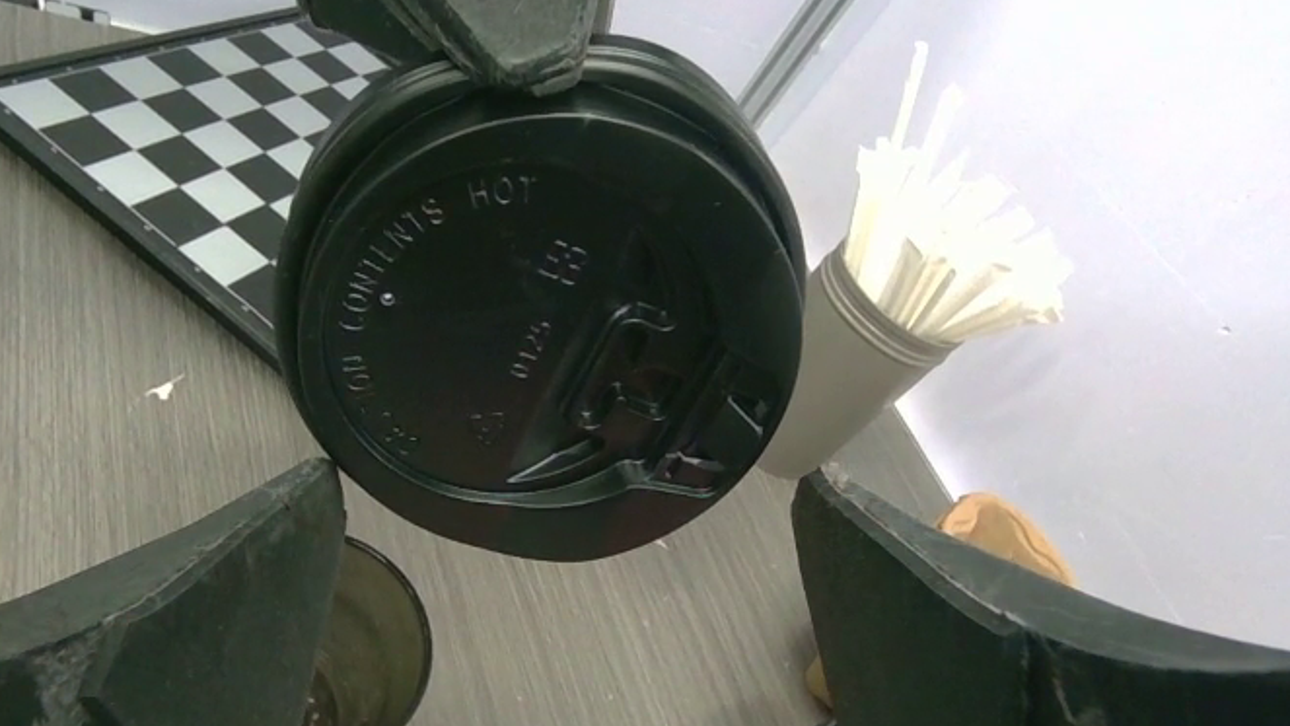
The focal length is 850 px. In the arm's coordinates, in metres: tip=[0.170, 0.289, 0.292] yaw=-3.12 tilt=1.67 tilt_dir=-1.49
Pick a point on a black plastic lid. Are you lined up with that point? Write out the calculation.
Black plastic lid: pixel (539, 267)
Going straight down, the gripper lands at: (566, 486)
Error right in the image ≈ -0.024 m
Error up in the image ≈ 0.006 m
Image right, in the arm's axes = (cos(yaw), sin(yaw)) = (cos(-3.12), sin(-3.12)) = (-1.000, -0.022)
Image up, in the arm's axes = (-sin(yaw), cos(yaw)) = (0.022, -1.000)
Move = error right · image right + error up · image up = -0.024 · (-1.000, -0.022) + 0.006 · (0.022, -1.000) = (0.024, -0.005) m
Goal = tip + move = (0.170, 0.289) + (0.024, -0.005) = (0.194, 0.284) m
Length of the move = √(0.024² + (-0.005)²) = 0.025 m
Lined up (within 0.02 m)? 0.025 ≥ 0.02, so no
